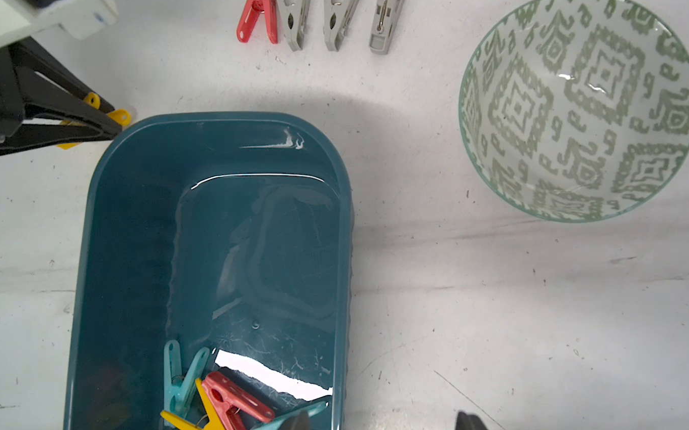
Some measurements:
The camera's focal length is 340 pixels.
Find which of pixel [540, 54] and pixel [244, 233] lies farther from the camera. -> pixel [244, 233]
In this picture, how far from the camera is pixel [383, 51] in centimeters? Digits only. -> 26.1
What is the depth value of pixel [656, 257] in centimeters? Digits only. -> 19.7
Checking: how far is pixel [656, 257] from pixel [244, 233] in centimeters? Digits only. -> 28.6
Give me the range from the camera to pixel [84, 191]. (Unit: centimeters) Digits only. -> 31.5
